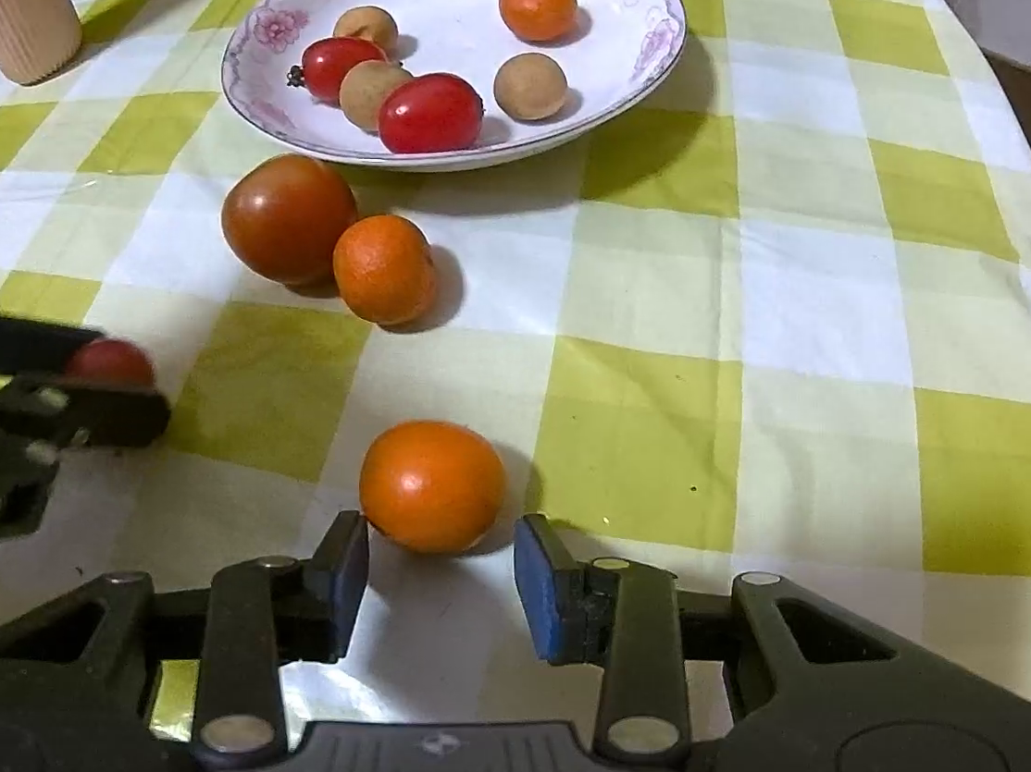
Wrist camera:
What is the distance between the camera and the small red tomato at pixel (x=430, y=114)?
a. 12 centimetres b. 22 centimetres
b

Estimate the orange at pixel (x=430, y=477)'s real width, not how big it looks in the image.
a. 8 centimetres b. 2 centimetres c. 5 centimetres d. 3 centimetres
d

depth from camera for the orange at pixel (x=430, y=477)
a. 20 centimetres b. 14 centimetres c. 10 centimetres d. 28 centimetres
b

